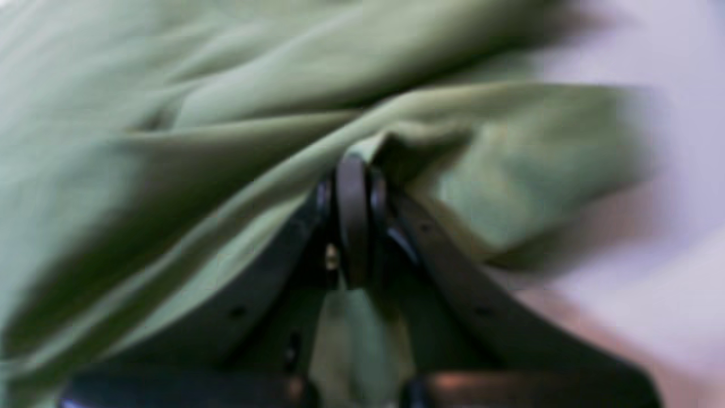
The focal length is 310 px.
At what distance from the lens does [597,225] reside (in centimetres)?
13.1

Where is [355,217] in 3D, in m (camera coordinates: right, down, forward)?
(-0.002, 0.004, 0.091)

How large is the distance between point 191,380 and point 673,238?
0.580 ft

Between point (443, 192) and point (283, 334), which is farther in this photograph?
point (443, 192)

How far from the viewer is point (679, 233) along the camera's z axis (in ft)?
0.423

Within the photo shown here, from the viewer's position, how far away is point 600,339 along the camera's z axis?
124 millimetres

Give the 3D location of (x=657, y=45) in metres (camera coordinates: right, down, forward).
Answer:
(0.138, -0.075, 0.143)

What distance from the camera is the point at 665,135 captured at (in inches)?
5.35

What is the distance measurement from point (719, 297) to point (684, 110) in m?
0.081

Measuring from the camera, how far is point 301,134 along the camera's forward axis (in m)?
0.139

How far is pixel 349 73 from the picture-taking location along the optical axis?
0.466 ft

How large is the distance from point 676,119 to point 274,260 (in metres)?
0.181

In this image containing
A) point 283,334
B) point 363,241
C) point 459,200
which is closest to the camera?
point 283,334

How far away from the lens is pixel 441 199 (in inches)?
4.86

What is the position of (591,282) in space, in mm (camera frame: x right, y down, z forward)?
(95, 32, 128)

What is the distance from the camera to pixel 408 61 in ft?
0.459

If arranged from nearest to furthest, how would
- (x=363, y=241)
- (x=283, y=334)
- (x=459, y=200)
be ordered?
(x=283, y=334) < (x=363, y=241) < (x=459, y=200)

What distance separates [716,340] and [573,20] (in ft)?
0.501

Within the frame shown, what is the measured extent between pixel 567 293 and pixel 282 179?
129 mm

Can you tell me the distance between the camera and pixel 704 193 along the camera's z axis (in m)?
0.130

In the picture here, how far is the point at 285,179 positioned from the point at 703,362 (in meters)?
0.185
